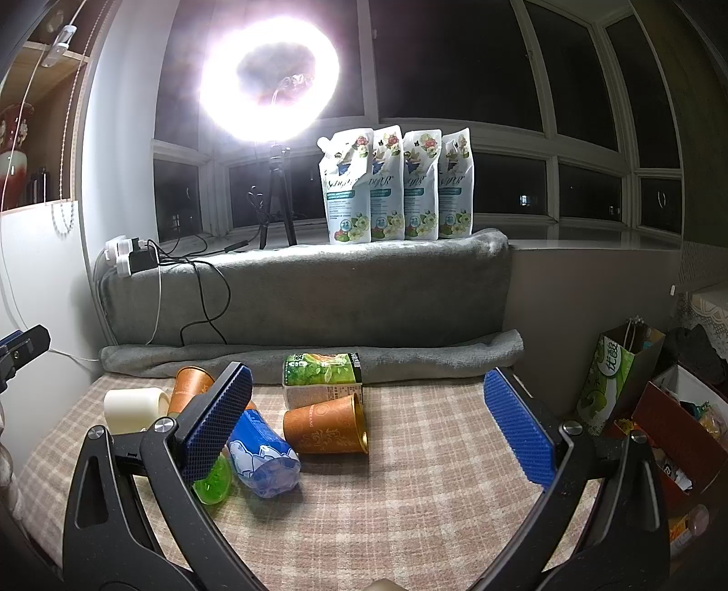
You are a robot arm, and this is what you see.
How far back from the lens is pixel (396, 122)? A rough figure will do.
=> Pixel (396, 122) lies at roughly 102 centimeters from the camera.
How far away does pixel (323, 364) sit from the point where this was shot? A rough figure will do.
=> In camera coordinates, pixel (323, 364) has a depth of 33 centimeters.
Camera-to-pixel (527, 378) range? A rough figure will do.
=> The estimated depth of pixel (527, 378) from the camera is 47 centimeters.
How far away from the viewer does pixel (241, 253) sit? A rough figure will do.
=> From where the picture was taken, pixel (241, 253) is about 44 centimeters away.
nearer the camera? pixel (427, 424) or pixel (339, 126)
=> In this photo, of pixel (427, 424) and pixel (339, 126), the one closer to the camera is pixel (427, 424).
